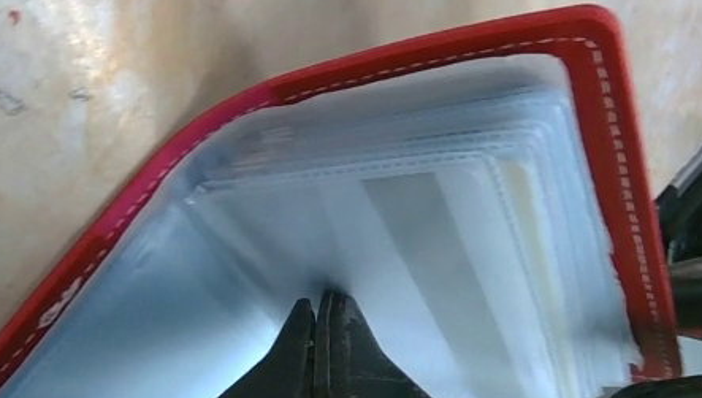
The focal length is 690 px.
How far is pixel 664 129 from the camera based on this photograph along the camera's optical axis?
0.310 m

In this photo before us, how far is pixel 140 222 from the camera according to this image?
0.124 meters

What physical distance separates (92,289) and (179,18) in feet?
0.167

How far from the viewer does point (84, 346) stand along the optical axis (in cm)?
12.3

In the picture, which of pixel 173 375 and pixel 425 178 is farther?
pixel 173 375

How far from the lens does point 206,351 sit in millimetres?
143

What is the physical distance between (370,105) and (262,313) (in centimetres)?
5.9

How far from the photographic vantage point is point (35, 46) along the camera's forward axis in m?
0.105

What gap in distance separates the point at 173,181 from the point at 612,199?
78mm

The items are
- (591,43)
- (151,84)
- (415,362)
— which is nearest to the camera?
(591,43)

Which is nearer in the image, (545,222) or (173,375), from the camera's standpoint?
(545,222)

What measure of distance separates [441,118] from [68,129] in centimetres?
6.1

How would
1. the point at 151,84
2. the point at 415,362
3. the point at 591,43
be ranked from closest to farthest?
the point at 591,43
the point at 151,84
the point at 415,362

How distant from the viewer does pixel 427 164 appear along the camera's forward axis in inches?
4.10

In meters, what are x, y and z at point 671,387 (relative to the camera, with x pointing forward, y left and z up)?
(0.134, -0.062, -0.037)

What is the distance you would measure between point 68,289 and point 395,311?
61mm

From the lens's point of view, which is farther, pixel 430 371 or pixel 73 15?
pixel 430 371

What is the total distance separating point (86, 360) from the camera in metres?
0.124

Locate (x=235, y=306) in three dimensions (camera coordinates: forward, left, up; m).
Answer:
(0.145, 0.025, -0.023)

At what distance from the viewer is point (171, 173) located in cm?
12.5

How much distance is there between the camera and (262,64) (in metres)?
0.138

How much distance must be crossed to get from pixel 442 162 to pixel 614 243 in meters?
0.043

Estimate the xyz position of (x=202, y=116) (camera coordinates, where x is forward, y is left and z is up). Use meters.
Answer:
(0.128, 0.028, 0.015)
